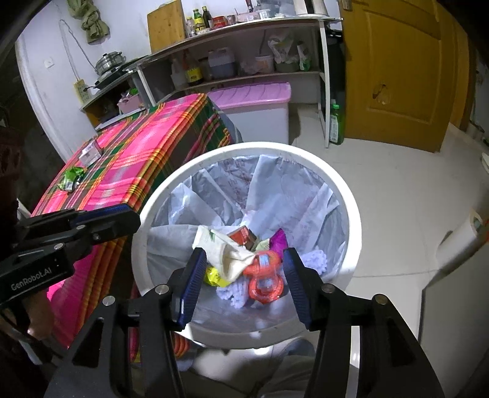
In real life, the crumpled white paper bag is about 0.07m long.
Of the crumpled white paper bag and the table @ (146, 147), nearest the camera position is the crumpled white paper bag.
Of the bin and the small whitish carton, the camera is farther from the small whitish carton.
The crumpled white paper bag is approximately 0.04m in width.
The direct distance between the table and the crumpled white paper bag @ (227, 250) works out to 0.22m.
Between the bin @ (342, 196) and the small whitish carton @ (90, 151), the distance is 0.49m.
